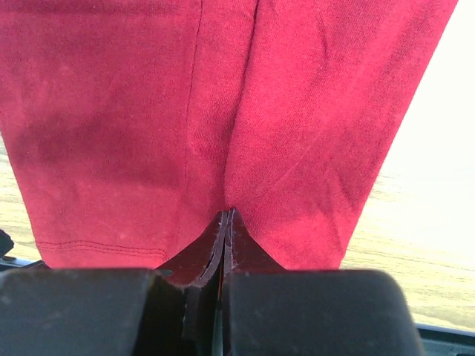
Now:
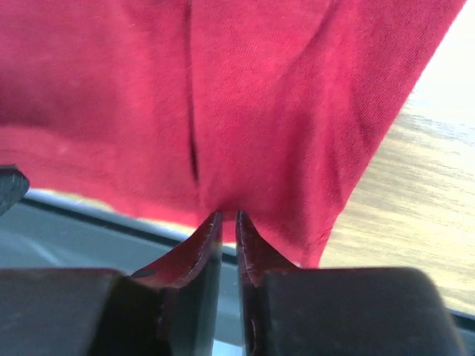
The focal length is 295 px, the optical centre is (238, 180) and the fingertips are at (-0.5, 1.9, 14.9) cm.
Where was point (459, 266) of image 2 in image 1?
[418, 288]
